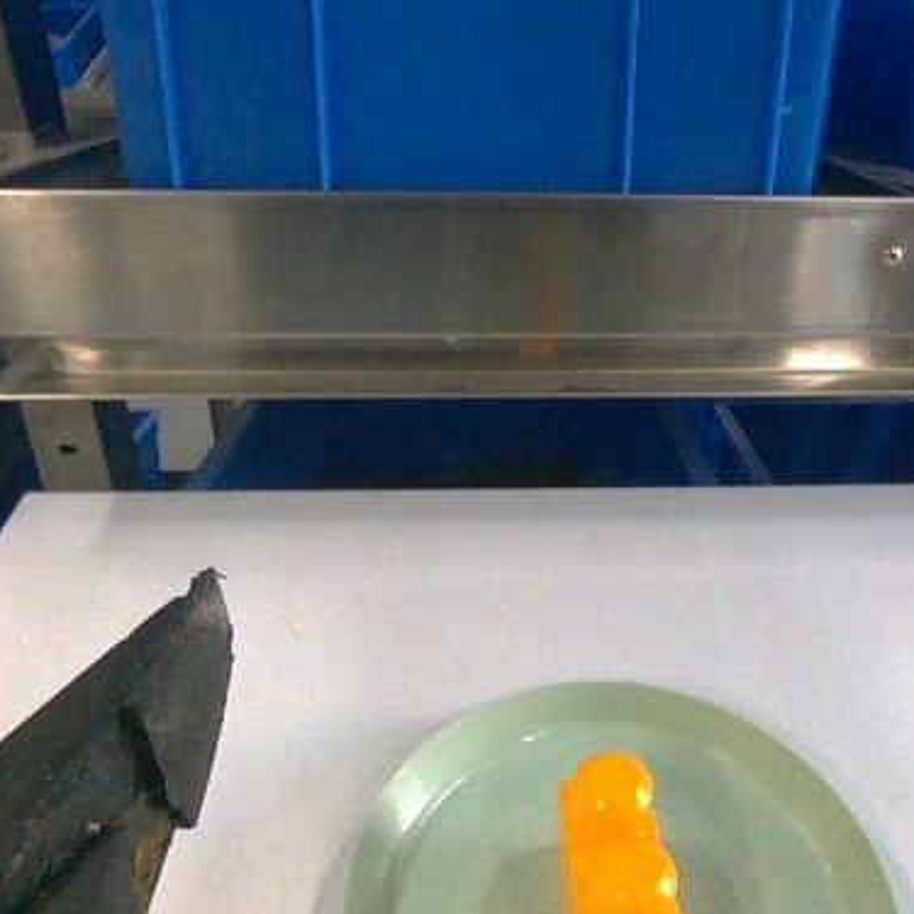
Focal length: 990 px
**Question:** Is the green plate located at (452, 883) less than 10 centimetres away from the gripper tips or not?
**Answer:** no

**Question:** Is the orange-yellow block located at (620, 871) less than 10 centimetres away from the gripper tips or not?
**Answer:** no

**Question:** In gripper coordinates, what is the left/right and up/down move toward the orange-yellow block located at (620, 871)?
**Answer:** right by 1.7 centimetres and down by 20.2 centimetres

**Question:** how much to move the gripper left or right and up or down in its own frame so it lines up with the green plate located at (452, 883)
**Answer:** left by 3.8 centimetres and down by 24.4 centimetres

